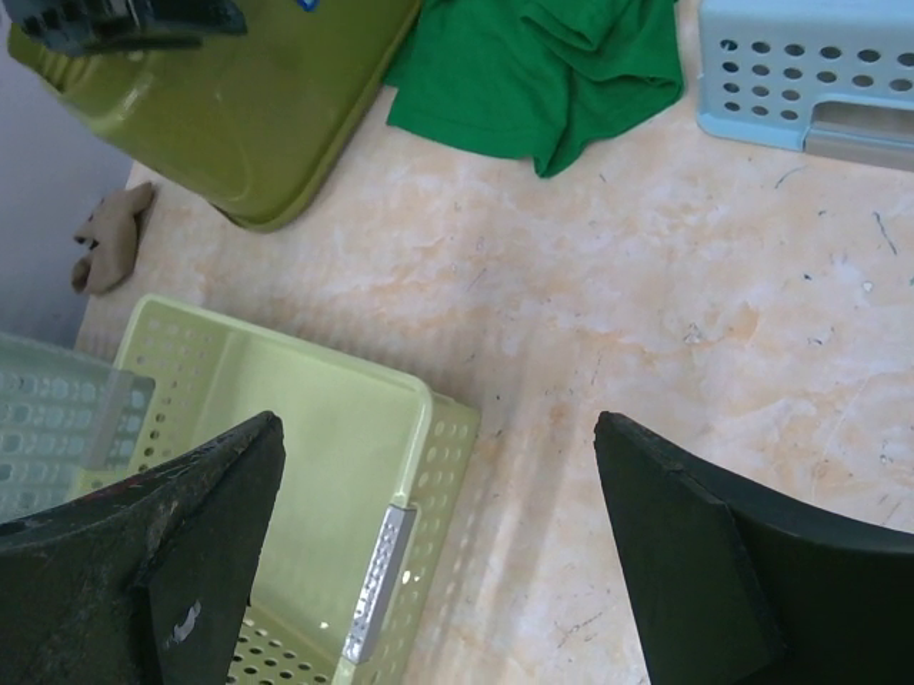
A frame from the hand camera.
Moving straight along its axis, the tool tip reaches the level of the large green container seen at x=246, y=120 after thirteen inches.
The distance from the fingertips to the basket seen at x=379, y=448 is ten inches.
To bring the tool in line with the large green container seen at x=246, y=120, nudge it left.
